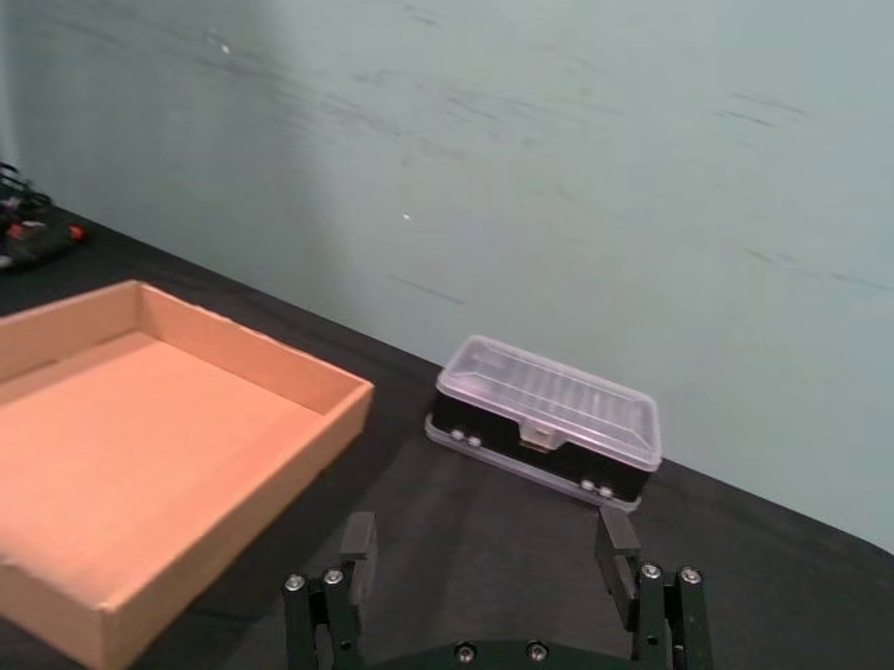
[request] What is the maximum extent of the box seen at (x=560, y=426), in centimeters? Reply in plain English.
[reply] At its longest, the box seen at (x=560, y=426) measures roughly 15.3cm.
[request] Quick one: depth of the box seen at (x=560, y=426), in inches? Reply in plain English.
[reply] The box seen at (x=560, y=426) is at a depth of 14.3in.
